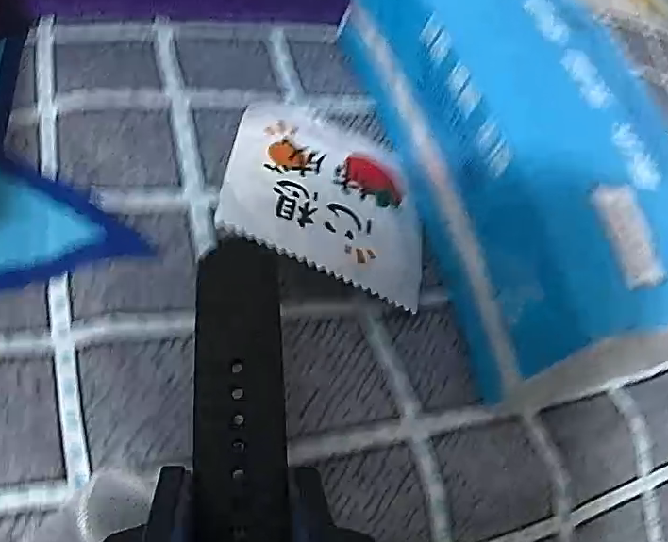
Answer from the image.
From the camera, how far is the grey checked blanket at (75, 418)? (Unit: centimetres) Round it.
Roughly 12 centimeters from the viewpoint.
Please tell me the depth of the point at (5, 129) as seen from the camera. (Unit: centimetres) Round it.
The camera is 16 centimeters from the point at (5, 129).
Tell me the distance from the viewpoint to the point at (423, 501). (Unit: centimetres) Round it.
Around 14 centimeters.
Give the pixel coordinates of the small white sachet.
(322, 201)
